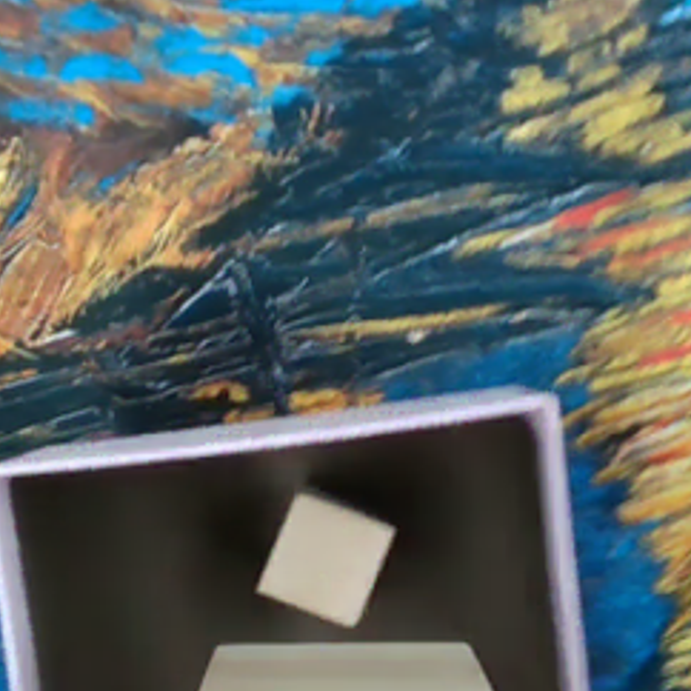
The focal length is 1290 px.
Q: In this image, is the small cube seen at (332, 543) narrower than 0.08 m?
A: Yes.
